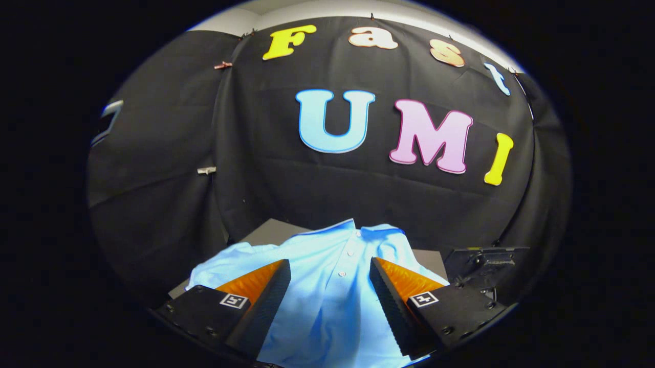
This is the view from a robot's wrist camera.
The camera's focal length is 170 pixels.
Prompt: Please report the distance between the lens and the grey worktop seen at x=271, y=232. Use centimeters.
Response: About 32.8 centimeters.

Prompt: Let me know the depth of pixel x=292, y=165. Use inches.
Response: It's about 28.7 inches away.

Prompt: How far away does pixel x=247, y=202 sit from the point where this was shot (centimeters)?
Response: 86.3 centimeters.

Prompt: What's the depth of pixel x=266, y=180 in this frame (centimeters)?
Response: Depth: 78.3 centimeters.

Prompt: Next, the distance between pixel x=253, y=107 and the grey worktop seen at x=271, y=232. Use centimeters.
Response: Somewhere around 69.2 centimeters.

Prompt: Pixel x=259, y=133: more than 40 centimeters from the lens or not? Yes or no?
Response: Yes

